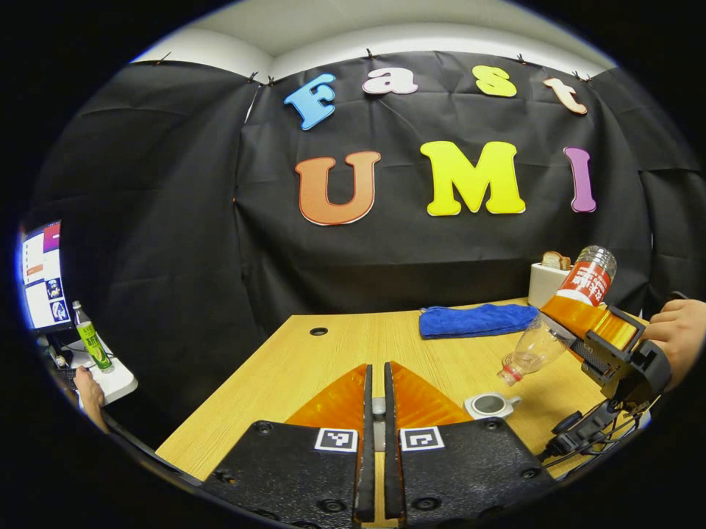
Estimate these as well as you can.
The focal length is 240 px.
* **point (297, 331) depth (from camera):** 64.6 cm.
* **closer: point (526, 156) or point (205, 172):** Point (526, 156).
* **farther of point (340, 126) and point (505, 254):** Point (340, 126).
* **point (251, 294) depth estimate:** 84.2 cm.
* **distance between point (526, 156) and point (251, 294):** 118.5 cm.
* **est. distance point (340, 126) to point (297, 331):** 84.4 cm.
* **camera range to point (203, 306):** 67.1 cm.
